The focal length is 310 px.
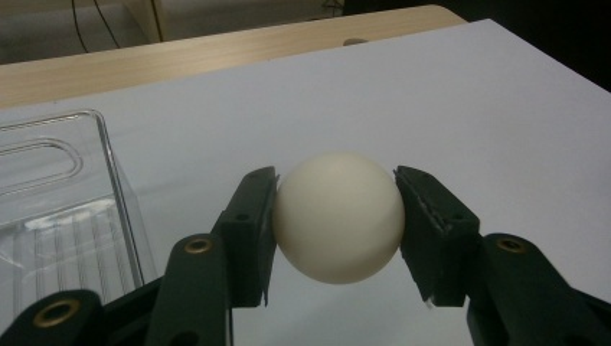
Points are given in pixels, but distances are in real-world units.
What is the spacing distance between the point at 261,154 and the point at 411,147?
0.14m

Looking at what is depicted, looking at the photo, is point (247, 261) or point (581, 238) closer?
point (247, 261)

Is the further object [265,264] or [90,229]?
[90,229]

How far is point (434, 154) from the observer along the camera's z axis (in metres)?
0.29

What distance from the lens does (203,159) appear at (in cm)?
24.8

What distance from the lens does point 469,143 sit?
1.001ft

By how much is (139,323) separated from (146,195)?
17.8 centimetres

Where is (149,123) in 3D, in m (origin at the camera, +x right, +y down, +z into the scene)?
(-0.132, -0.042, 0.263)

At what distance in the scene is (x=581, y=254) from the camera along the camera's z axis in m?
0.24

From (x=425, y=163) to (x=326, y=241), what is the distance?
226mm

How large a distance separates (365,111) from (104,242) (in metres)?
0.24

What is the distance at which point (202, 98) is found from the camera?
0.29 meters

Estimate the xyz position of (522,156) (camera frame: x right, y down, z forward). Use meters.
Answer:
(0.212, -0.017, 0.304)

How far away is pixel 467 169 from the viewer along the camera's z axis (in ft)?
0.93

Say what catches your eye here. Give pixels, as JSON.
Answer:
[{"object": "clear tray", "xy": [65, 216]}, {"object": "white ball", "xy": [339, 216]}]

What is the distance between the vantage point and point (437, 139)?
0.30 metres

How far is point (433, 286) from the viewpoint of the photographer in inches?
2.84

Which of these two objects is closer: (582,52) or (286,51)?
(286,51)
